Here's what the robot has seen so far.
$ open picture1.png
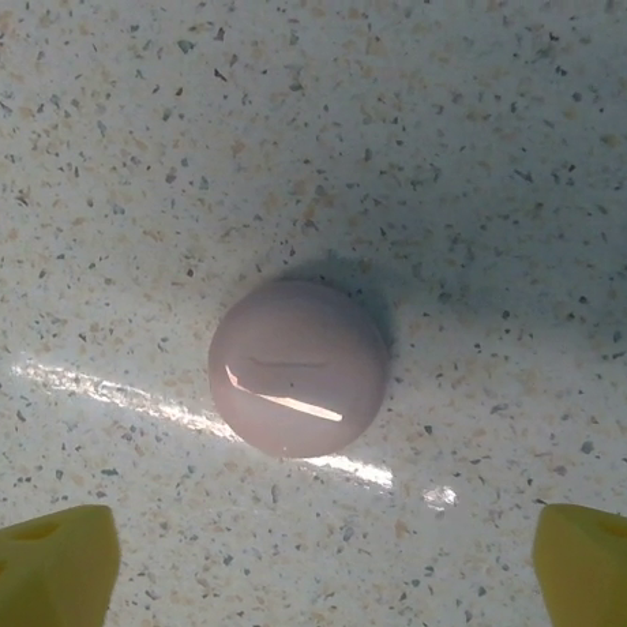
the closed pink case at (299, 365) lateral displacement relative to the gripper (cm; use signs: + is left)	0.6
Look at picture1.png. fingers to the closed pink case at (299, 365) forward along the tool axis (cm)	5.2
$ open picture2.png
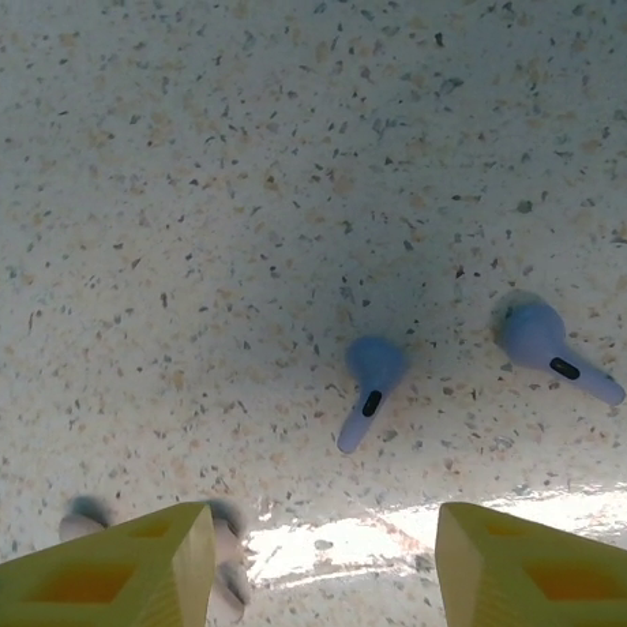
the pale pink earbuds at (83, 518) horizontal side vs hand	left
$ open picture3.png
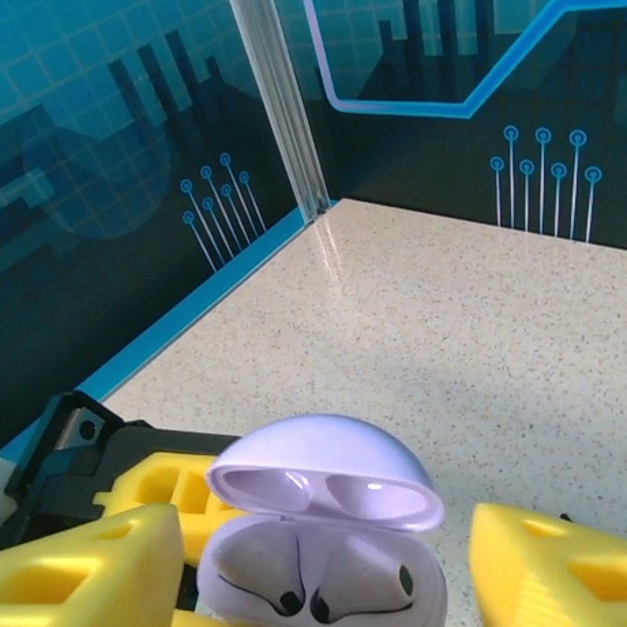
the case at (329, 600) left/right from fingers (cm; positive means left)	-0.1
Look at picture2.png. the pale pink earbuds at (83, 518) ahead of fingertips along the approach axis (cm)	5.6
